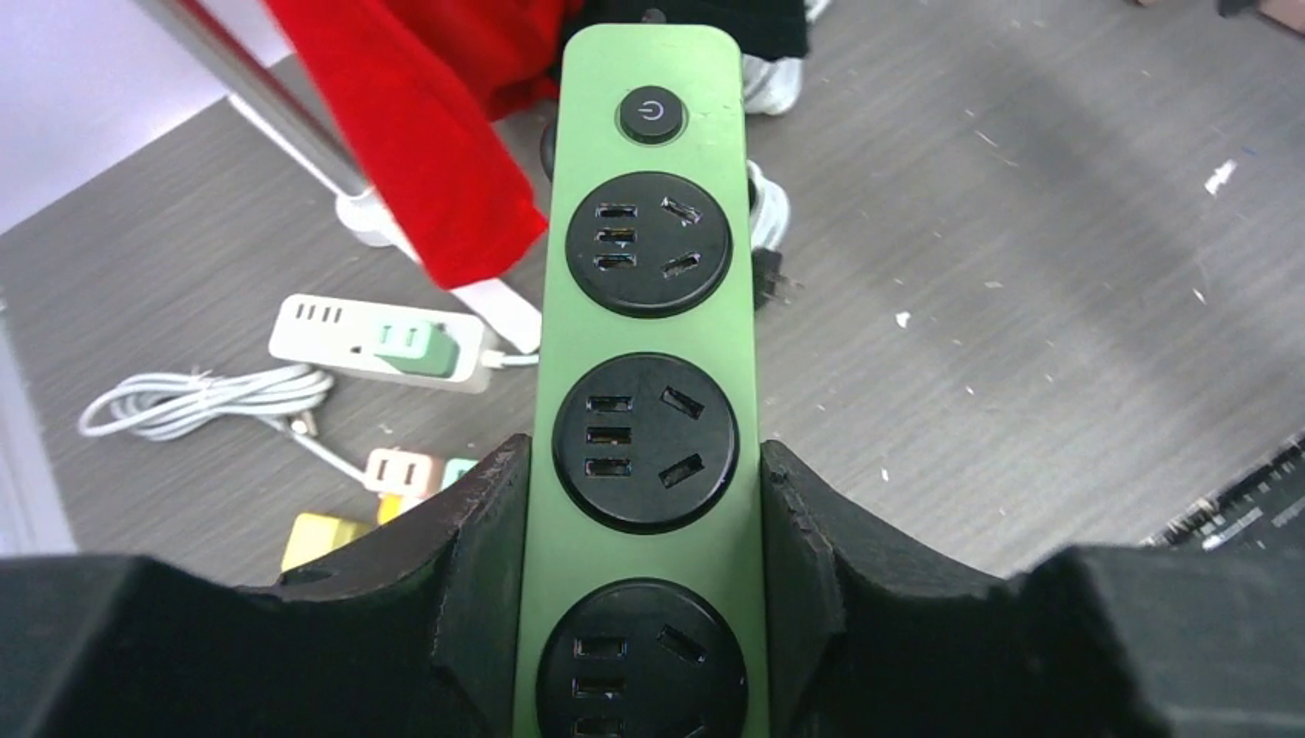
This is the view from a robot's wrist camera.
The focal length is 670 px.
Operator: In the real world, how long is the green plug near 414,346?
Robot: 2.1 inches
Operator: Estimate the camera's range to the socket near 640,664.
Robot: 4.5 inches
